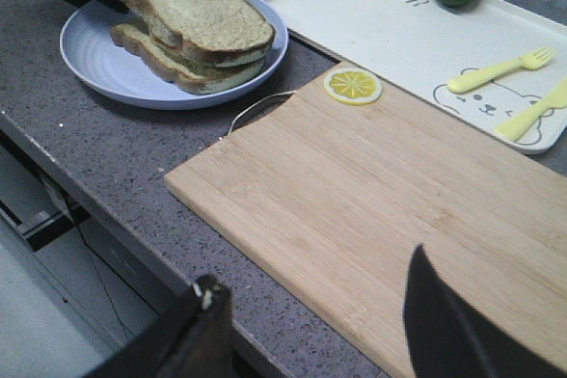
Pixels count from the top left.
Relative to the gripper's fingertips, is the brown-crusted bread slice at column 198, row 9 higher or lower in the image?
higher

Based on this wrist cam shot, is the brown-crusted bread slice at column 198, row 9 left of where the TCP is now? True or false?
true

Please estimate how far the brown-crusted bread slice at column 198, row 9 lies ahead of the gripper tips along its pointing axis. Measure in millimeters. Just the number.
399

